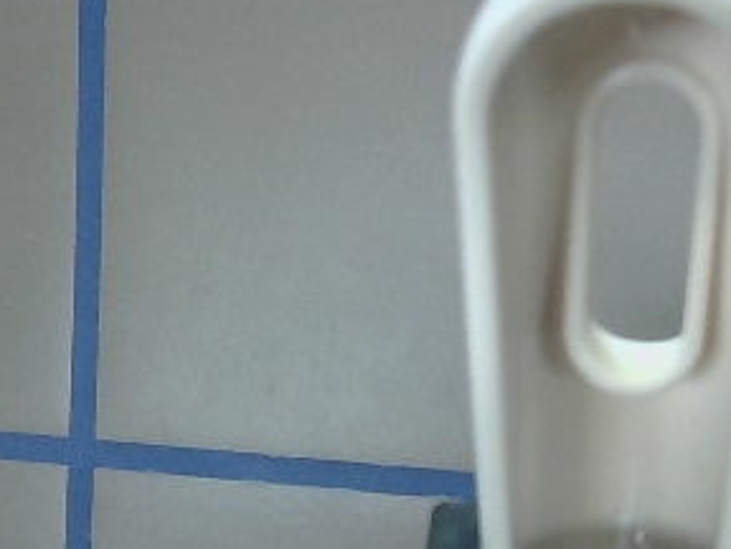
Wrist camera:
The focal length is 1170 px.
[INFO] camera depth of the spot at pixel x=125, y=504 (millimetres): 392
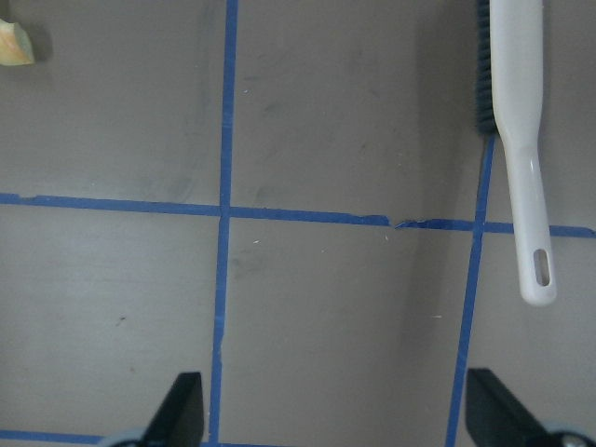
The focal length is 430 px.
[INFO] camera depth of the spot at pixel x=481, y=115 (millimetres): 385
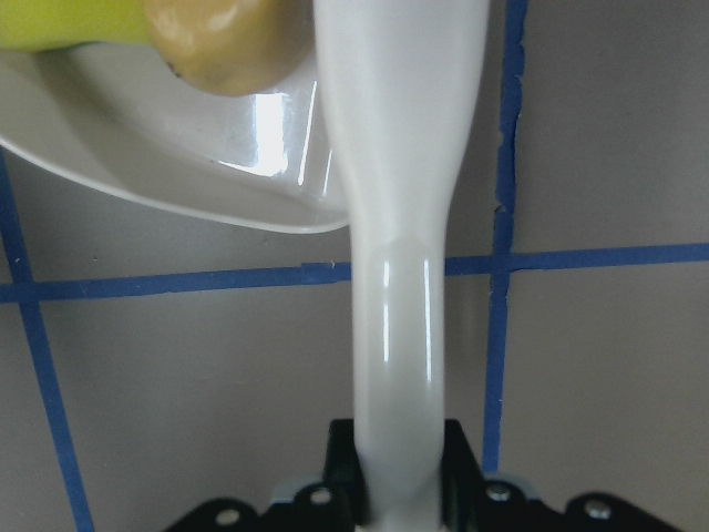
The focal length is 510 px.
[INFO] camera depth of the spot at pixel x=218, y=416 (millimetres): 282
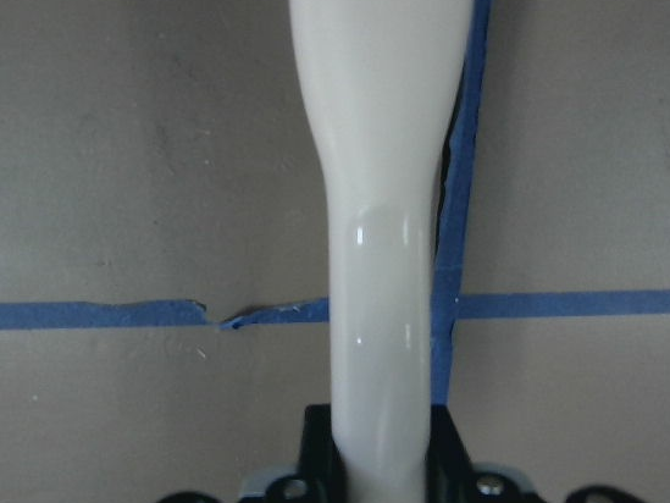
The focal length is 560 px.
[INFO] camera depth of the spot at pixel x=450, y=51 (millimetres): 120
